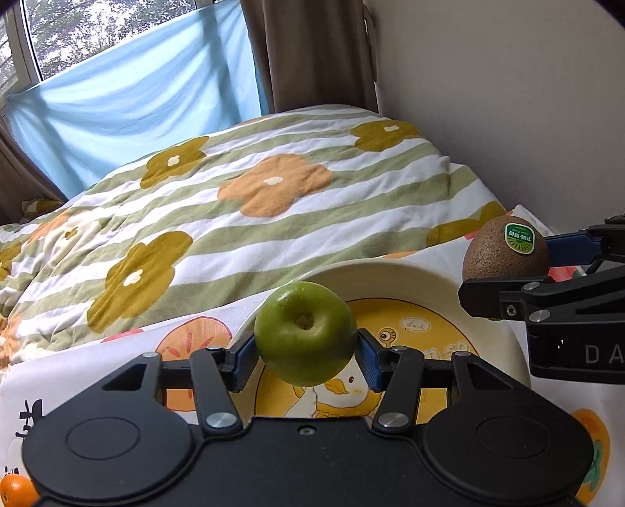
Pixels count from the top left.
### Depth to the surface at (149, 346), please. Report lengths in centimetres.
~23.3 centimetres

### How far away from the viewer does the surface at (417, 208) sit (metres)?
~0.565 metres

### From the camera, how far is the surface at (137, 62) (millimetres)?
~891 millimetres

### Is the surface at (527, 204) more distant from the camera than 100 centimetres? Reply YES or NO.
NO

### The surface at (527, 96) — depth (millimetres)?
~470 millimetres

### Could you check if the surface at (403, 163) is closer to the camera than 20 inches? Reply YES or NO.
NO

